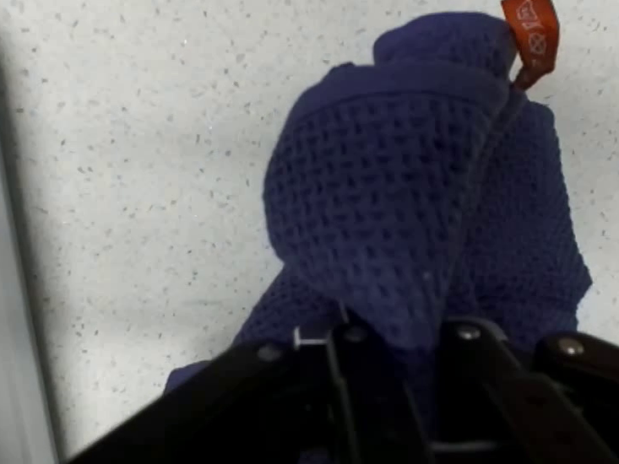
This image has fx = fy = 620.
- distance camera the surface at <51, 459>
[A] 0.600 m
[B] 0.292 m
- [B]
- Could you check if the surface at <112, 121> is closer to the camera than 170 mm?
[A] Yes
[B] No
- [B]
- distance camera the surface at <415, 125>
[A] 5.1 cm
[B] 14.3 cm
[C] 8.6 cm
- [B]
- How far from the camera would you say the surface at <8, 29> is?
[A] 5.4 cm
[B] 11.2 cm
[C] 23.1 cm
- [C]
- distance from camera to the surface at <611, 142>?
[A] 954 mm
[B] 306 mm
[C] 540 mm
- [B]
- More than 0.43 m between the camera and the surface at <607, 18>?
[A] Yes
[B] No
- [B]
